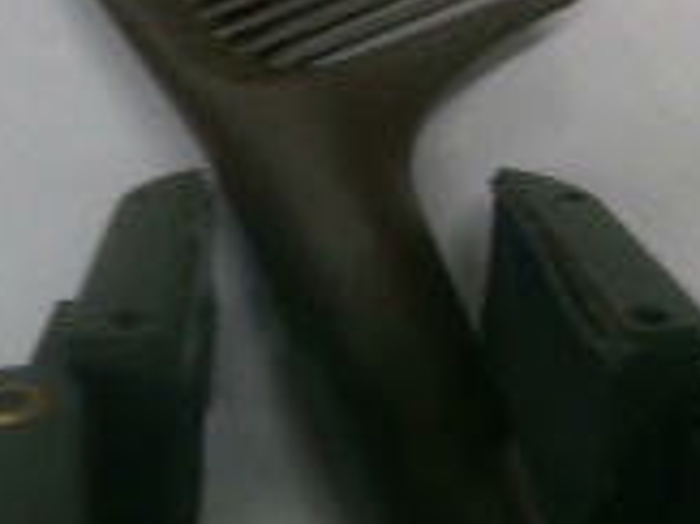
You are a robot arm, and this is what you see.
<question>Which of these is closer to the viewer: the spot at pixel column 594, row 57 or the spot at pixel column 676, row 496?</question>
<answer>The spot at pixel column 676, row 496.</answer>
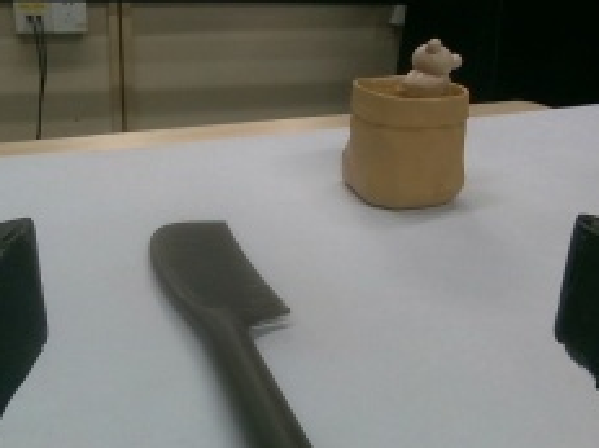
<question>Which of these is closer to the viewer: the spot at pixel column 413, row 337 or the cup at pixel column 405, row 138?</question>
<answer>The spot at pixel column 413, row 337.</answer>
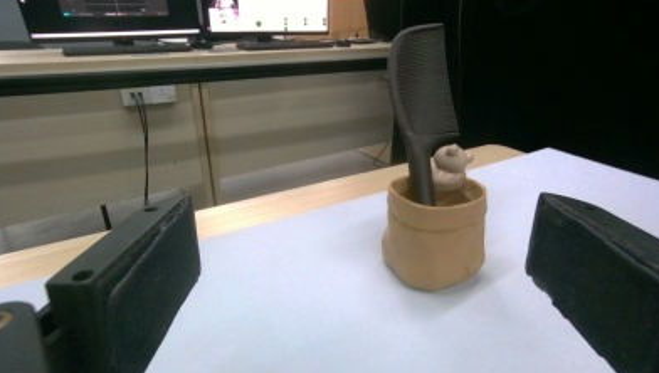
<question>Which of these is closer to the viewer: the spot at pixel column 182, row 9 or the dark comb at pixel column 422, row 103?</question>
<answer>The dark comb at pixel column 422, row 103.</answer>
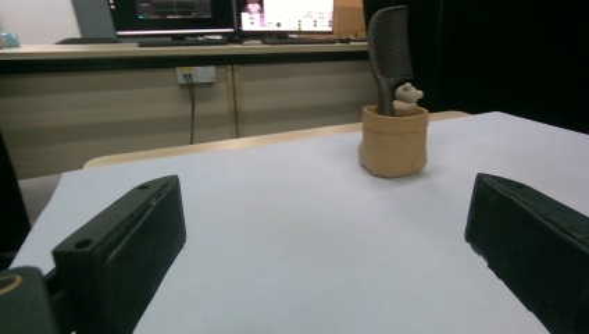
<question>Which of these is closer to the viewer: the pot at pixel column 393, row 139 or the spot at pixel column 366, row 284?</question>
<answer>The spot at pixel column 366, row 284.</answer>
